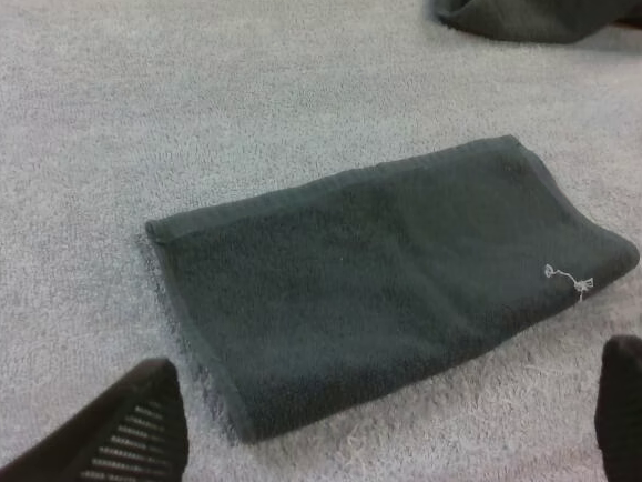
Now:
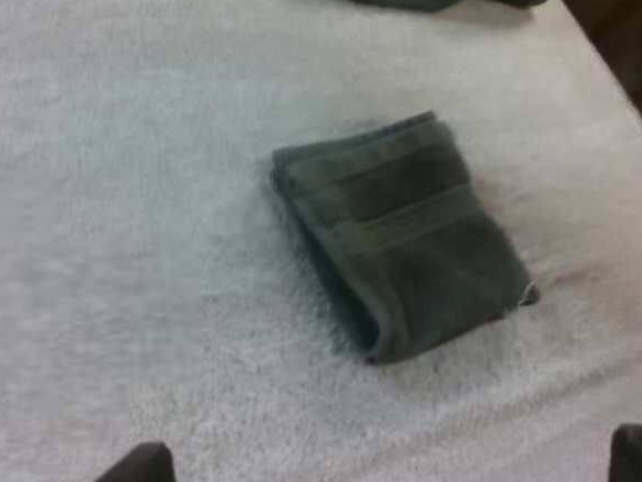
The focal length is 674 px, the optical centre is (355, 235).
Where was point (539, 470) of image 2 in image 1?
out of view
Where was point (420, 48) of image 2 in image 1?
[557, 78]
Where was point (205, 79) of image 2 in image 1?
[352, 118]
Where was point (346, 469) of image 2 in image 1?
out of view
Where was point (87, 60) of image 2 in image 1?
[253, 107]
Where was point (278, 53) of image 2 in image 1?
[418, 92]
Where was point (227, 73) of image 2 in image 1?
[371, 112]
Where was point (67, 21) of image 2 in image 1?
[237, 75]
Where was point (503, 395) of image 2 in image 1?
out of view
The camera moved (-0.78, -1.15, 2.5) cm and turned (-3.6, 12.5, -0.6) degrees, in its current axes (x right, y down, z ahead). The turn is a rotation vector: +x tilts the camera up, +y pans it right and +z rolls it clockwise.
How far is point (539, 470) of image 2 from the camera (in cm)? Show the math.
Match in image 1: out of view, so can't triangulate
Estimated depth: about 35.7 cm
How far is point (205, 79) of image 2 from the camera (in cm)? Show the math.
Match in image 1: (352, 118)
Lens distortion: small
Corrected for the turn = (352, 118) rotated by (3.6, -12.5, 0.6) degrees = (203, 69)
Shift in y = 69 - 79 = -10 px
Pixels from centre = 69 - 235 = -166 px
Depth = (focal length * move down - pixels from centre * move ahead) / shift = (674 * (-1.15) - (-166) * 2.5) / (-10) = (-775.1 - (-415)) / (-10) = -360.1 / (-10) = 36.0 cm
